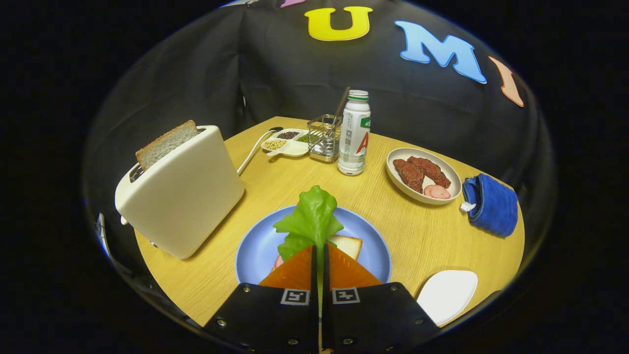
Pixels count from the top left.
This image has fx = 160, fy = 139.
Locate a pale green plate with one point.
Not in this picture
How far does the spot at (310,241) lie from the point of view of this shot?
Around 14.9cm
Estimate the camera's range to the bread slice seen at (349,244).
Around 20.0cm
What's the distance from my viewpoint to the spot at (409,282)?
Around 16.1cm
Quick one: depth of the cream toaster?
Around 16.3cm
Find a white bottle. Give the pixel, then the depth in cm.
(355,133), 28.5cm
